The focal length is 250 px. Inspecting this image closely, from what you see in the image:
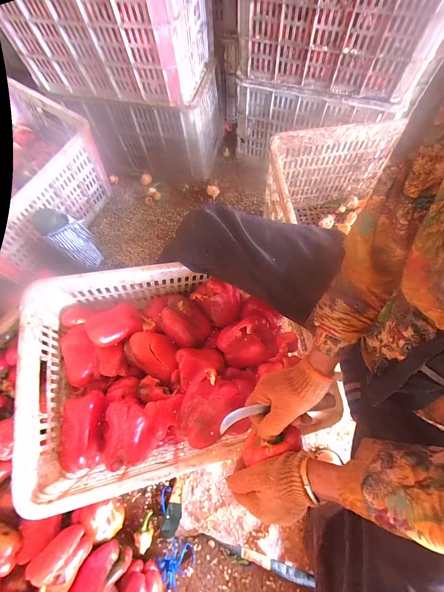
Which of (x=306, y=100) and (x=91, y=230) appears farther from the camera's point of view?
(x=91, y=230)

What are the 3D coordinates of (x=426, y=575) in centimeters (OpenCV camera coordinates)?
(19.6, 26.8, 24.4)

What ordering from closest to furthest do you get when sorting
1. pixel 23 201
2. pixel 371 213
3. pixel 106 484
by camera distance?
pixel 371 213 < pixel 106 484 < pixel 23 201

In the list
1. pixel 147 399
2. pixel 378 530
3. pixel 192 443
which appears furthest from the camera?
pixel 147 399

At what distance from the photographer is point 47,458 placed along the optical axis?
1.378 ft

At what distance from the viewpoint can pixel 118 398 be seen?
48.6cm

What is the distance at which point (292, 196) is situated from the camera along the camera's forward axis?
0.903m

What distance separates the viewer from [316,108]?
763 millimetres

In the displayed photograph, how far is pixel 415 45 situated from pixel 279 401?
2.780 ft

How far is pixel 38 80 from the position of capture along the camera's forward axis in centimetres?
76.7

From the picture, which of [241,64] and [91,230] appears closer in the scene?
[241,64]

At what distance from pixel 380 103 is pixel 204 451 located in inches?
37.61

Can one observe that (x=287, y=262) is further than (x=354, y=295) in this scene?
Yes

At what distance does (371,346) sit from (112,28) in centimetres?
86.6

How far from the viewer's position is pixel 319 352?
36.1 centimetres

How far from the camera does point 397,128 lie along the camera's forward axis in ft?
2.274

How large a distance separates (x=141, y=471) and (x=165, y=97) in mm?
882

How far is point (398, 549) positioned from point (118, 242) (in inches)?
39.03

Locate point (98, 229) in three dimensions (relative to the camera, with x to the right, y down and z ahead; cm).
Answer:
(-46.8, -25.3, 96.6)

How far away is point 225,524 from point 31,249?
0.921 meters

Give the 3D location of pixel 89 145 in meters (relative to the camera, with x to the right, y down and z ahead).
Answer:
(-0.425, -0.481, 0.814)

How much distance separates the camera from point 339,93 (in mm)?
708

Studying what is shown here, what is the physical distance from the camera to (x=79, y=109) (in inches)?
32.47
